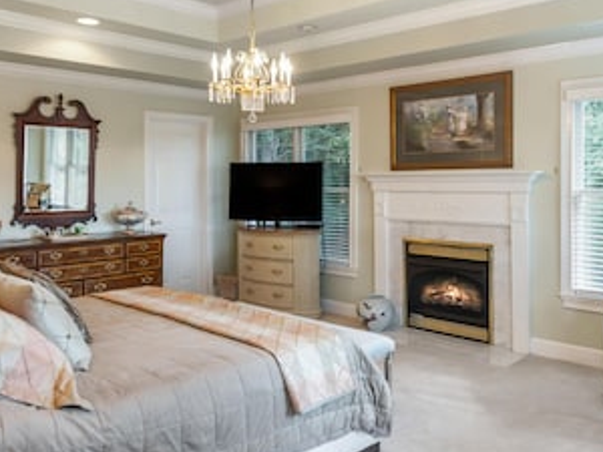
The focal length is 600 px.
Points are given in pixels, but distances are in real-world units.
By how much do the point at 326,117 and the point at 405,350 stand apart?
2489 mm

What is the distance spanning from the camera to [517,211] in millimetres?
4714

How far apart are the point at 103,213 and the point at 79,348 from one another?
3688 millimetres

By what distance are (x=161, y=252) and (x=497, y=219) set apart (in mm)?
3166

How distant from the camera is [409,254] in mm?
5551

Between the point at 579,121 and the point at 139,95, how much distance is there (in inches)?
164

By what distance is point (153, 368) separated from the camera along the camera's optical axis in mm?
2480

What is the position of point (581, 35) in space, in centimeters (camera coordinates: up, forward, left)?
(135, 402, -199)

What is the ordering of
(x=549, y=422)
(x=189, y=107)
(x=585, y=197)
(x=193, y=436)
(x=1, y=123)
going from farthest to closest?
(x=189, y=107)
(x=1, y=123)
(x=585, y=197)
(x=549, y=422)
(x=193, y=436)

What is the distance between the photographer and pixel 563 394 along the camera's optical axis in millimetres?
3859

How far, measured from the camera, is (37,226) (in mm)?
5471

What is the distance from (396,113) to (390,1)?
1.70 metres

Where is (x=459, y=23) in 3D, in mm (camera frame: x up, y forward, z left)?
(1500, 4234, -1167)

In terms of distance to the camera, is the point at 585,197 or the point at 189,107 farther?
the point at 189,107

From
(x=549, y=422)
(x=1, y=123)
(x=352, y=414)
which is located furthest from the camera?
(x=1, y=123)

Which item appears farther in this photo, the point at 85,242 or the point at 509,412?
the point at 85,242

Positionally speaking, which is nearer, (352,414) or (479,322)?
(352,414)

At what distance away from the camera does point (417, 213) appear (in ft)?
17.8

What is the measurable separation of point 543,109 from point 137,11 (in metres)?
3.25

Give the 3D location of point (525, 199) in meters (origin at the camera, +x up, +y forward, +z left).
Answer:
(0.22, 4.66, -1.80)

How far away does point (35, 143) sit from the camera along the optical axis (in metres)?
5.40

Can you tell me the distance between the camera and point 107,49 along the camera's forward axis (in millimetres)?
5028

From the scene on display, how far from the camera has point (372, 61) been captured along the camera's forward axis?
485 cm
